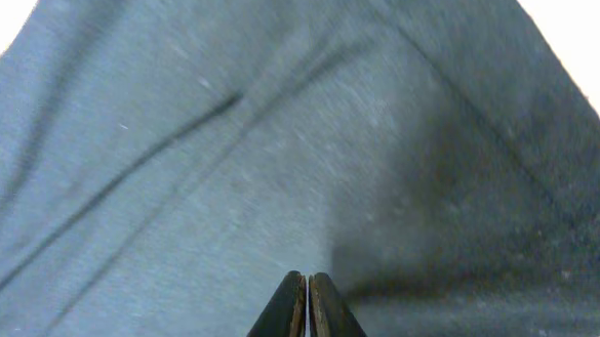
Input: What is the true 3D distance from pixel column 572, row 149 to pixel column 416, row 97 in metres?
Output: 0.049
Input: In this picture, how far from the camera is pixel column 470, row 135 in metres?
Output: 0.109
Input: How much farther from the viewer is pixel column 140, row 202 than pixel column 386, row 90 in metres?
Output: 0.052
Input: Could you estimate how far pixel column 80, row 253 is from the camera in metres?
Output: 0.191
Input: Please compute the straight-line distance between pixel column 80, row 253 and pixel column 386, row 90. I need it in metres.
Output: 0.189
